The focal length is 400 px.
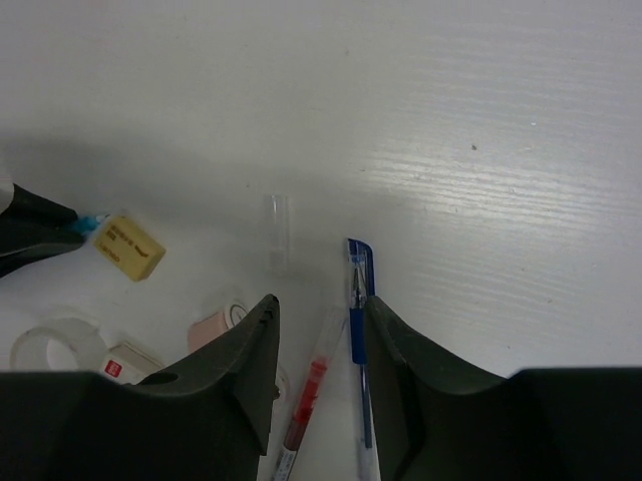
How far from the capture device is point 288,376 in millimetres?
219

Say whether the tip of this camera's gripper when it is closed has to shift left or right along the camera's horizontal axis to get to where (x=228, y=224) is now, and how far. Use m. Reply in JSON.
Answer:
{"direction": "left", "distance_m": 0.051}

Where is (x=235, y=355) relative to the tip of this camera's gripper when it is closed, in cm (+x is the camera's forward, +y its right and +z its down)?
(-6.0, -1.8, 0.2)

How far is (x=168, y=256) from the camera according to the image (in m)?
0.222

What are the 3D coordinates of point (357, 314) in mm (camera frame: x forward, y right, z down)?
(206, 16, 37)

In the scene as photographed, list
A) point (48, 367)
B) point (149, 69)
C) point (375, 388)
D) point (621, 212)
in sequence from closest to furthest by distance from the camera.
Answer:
point (375, 388)
point (621, 212)
point (149, 69)
point (48, 367)

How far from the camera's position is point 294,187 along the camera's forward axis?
207 millimetres

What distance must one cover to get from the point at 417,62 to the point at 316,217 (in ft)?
0.300

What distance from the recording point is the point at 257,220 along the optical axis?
0.696 feet

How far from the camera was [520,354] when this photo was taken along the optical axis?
199 millimetres

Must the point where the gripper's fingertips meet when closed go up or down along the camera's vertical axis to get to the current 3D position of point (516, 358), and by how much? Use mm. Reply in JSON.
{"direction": "down", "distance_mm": 35}

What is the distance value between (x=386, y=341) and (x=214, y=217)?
0.147 metres

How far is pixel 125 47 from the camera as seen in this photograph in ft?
0.700

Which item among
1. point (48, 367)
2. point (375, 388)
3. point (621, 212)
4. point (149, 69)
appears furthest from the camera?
point (48, 367)

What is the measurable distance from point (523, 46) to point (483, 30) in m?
0.020

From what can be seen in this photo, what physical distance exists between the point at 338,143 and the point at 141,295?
142 mm

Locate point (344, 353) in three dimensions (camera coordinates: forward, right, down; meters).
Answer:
(0.213, 0.010, 0.059)

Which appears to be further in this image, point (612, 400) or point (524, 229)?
point (524, 229)

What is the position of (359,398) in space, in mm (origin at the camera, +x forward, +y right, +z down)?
(213, 18, 84)

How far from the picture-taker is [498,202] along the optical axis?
19.3 cm

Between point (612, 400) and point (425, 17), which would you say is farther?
point (425, 17)

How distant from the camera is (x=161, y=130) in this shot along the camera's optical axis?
8.47 inches

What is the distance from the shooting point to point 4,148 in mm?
230

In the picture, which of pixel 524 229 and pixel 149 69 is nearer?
pixel 524 229

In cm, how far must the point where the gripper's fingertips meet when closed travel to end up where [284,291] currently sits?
6.9

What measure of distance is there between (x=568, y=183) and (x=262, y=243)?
15.5 cm

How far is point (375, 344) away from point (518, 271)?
0.394 ft
